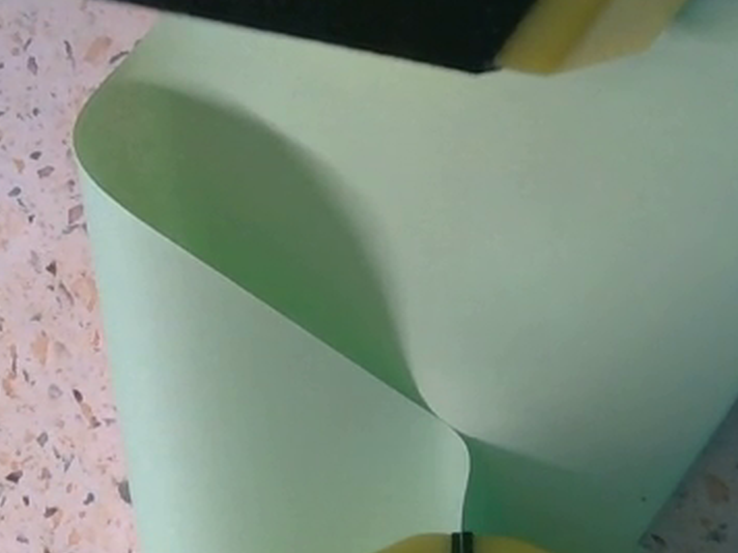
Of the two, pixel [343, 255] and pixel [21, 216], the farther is pixel [21, 216].
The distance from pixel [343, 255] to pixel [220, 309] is 0.020 meters.
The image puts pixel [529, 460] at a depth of 0.100 meters.
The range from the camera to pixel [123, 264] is 0.124 meters.
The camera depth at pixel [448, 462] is 0.105 meters.
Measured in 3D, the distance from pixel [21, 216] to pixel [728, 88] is 0.109 meters.
